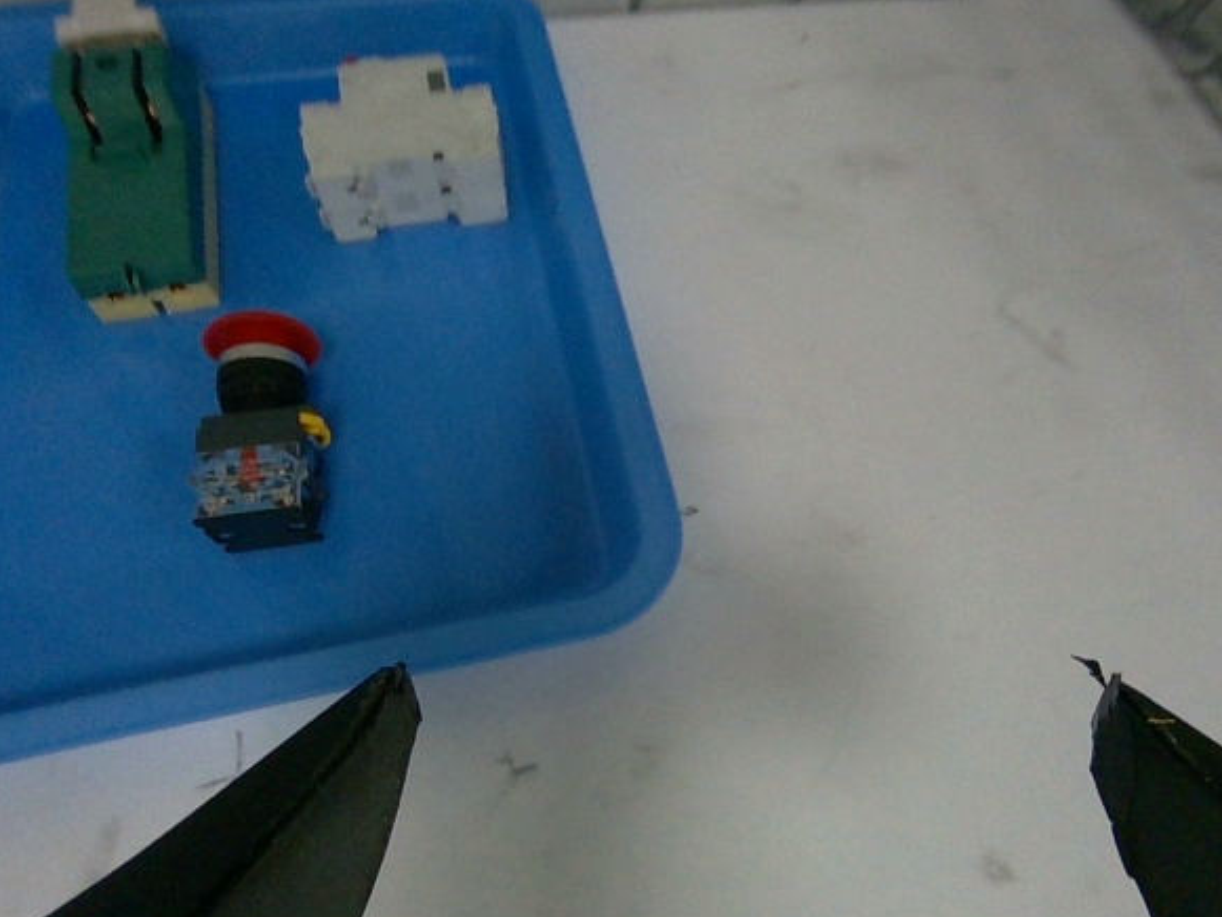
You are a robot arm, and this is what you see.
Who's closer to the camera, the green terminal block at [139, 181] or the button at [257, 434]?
The button
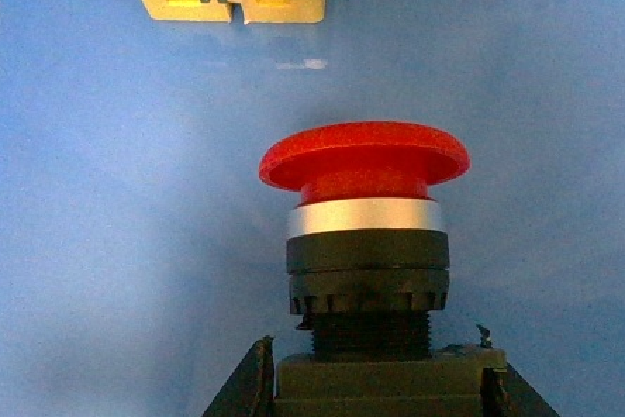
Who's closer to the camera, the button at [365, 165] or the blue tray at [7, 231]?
The button
